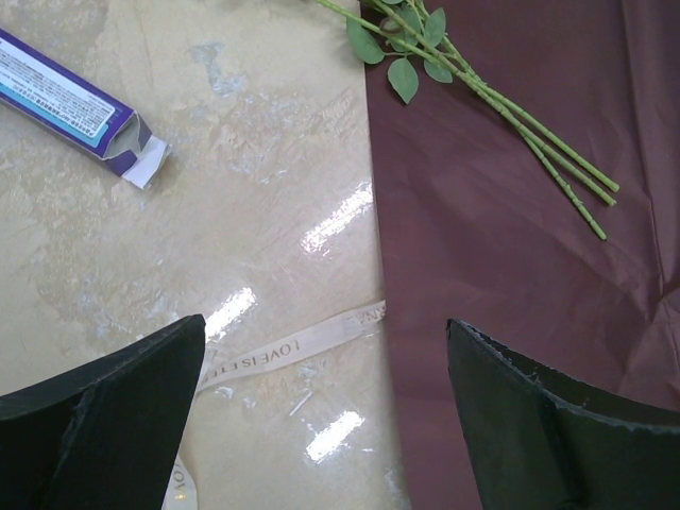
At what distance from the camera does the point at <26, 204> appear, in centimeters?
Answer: Along the camera's viewing axis, the point at <26, 204> is 34.9 cm out.
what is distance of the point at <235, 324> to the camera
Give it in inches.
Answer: From the viewpoint of this photo, the point at <235, 324> is 13.9 in away.
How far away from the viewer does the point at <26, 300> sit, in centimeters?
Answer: The range from the camera to the point at <26, 300> is 34.1 cm.
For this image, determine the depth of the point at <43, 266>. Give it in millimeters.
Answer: The depth of the point at <43, 266> is 345 mm.
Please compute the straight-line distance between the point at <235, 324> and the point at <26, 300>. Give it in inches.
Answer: From the point at <235, 324> to the point at <26, 300> it is 6.9 in.
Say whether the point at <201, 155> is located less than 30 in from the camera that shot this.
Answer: yes
